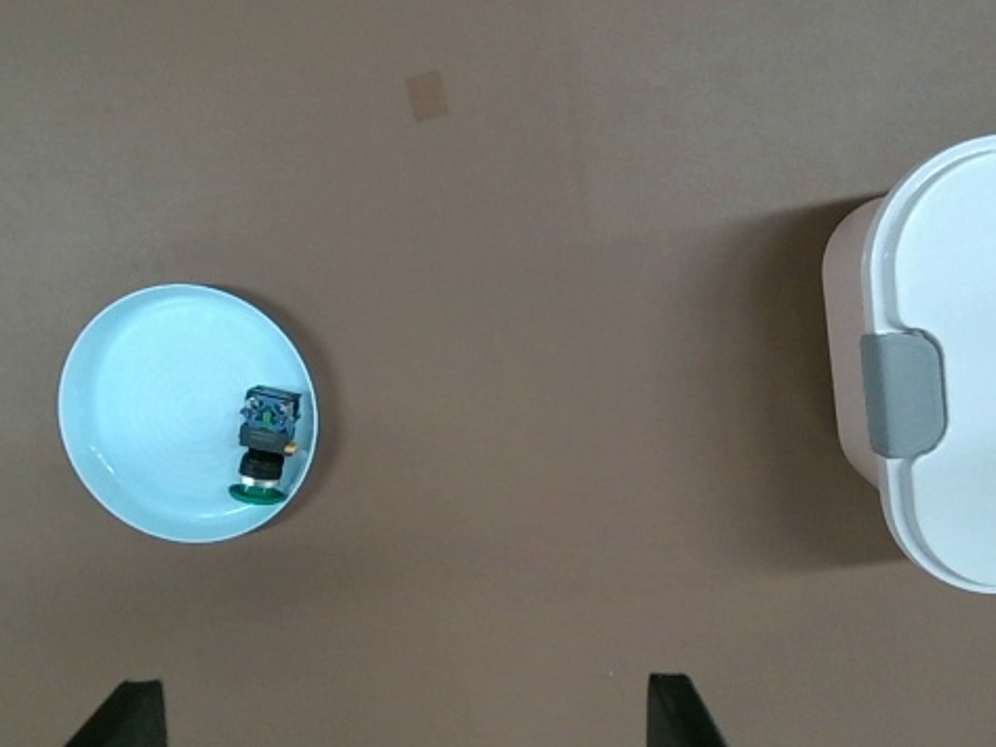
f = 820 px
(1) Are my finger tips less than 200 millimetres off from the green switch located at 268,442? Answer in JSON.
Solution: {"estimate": false}
